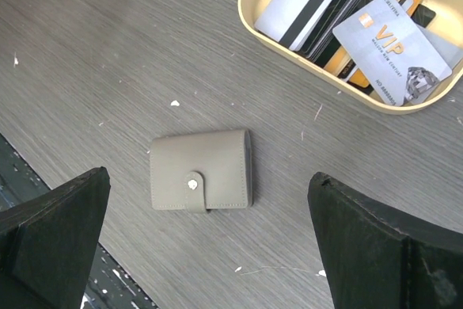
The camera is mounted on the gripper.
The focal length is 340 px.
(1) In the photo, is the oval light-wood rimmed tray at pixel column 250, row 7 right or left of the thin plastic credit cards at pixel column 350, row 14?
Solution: left
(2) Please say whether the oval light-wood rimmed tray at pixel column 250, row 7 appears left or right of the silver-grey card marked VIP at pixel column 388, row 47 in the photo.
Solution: left
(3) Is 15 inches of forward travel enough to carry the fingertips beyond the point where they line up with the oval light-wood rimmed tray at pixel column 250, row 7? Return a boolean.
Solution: true
